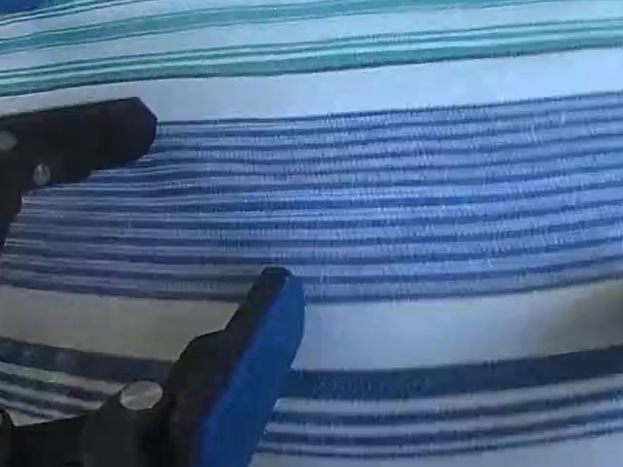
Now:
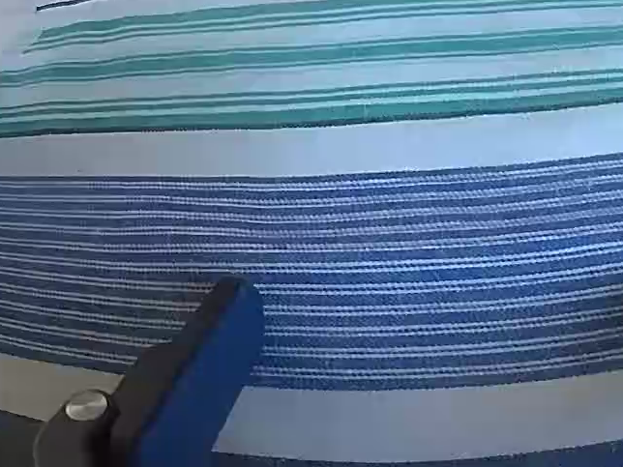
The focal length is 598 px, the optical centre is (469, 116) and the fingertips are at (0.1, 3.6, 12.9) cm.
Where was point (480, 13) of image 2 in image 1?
out of view
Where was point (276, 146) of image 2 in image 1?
[274, 91]
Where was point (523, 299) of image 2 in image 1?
[501, 222]
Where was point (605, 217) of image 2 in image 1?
[576, 150]
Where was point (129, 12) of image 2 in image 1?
out of view
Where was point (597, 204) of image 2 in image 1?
[569, 138]
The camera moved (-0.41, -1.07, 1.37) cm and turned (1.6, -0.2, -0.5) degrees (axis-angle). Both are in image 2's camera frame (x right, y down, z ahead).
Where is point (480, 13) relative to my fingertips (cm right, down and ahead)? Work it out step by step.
Same point in image 1: out of view, so can't triangulate
Depth ≈ 17.6 cm
Right of the camera = (x - centre x) * depth / focal length = (480 - 469) * 17.6 / 598 = 0.3 cm
Down from the camera = (y - centre y) * depth / focal length = (13 - 116) * 17.6 / 598 = -3.0 cm
Offset = (right, down, depth) - fingertips = (0.3, -3.0, 17.6) - (0.1, 3.6, 12.9) = (0.2, -6.6, 4.7) cm
Is that point where the fingertips would close? no
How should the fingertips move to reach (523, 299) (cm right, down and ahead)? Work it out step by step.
Same point in image 1: (501, 222)
Lens distortion: too large to triangulate
Depth ≈ 12.2 cm
Right of the camera ≈ 1.1 cm
Down from the camera ≈ 3.9 cm
Offset = (right, down, depth) - fingertips = (1.1, 3.9, 12.2) - (0.1, 3.6, 12.9) = (1.0, 0.3, -0.7) cm
Is that point where the fingertips would close? yes
